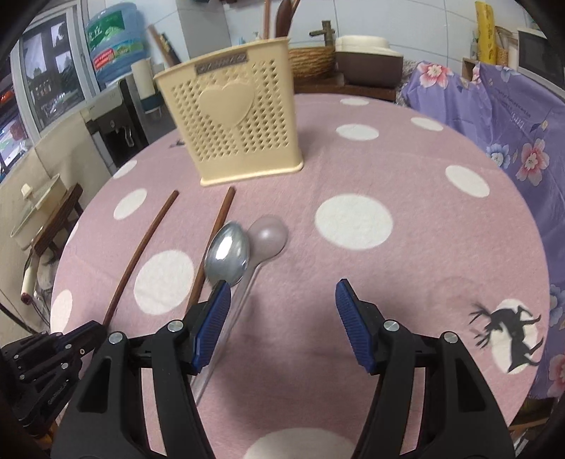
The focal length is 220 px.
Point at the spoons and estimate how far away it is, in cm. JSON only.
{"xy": [230, 252], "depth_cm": 16.1}
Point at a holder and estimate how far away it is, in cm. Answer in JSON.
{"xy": [230, 124], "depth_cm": 20.5}
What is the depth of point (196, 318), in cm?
8.2
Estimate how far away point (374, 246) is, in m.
0.166
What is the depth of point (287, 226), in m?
0.195
